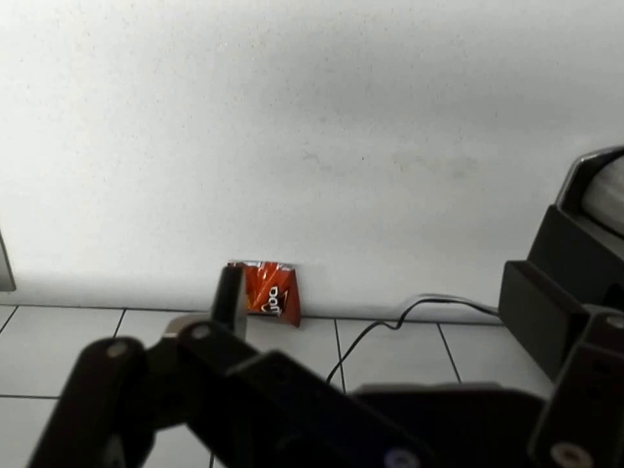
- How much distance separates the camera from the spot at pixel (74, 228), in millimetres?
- Maybe 789 mm.
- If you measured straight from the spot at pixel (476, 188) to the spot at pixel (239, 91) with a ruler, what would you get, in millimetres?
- My estimate is 411 mm.
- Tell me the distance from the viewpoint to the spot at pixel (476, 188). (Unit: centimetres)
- That's 79.2 cm.
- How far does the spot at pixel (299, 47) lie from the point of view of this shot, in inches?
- About 25.6 in from the camera.
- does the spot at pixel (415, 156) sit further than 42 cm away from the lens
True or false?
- true
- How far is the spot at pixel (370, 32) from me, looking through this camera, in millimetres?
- Its depth is about 646 mm.
